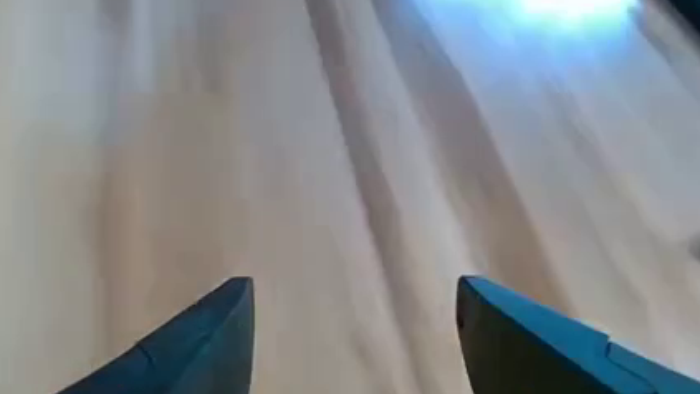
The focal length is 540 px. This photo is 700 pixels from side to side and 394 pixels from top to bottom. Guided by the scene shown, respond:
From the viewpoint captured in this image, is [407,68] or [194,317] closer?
[194,317]

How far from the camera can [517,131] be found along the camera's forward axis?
0.959ft

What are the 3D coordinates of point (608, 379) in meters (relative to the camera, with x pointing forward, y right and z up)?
(0.067, 0.031, -0.022)

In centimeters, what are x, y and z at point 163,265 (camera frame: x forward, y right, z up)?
(16.4, -5.9, -2.2)

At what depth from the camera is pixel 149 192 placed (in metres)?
0.178

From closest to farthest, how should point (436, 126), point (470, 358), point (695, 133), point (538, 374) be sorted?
point (538, 374) < point (470, 358) < point (436, 126) < point (695, 133)

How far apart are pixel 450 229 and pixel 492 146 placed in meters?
0.069

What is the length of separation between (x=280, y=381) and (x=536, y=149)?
0.636 ft

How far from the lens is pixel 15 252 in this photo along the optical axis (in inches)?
5.82

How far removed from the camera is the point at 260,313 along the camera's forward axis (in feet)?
0.553

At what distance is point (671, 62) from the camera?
441mm

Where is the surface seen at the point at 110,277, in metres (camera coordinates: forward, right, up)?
(0.155, -0.072, -0.024)

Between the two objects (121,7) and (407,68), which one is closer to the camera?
(121,7)

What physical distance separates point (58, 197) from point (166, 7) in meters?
0.115

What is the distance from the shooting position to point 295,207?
0.200 metres

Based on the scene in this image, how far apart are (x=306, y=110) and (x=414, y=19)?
0.123 meters

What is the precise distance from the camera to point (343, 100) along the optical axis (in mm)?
250

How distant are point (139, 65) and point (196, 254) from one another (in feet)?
0.291

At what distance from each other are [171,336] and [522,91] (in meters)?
0.286

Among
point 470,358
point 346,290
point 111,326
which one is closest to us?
point 470,358

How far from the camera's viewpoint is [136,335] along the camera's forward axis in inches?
5.86

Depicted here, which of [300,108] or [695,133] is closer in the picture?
[300,108]

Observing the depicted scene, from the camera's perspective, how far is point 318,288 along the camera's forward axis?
0.601 feet
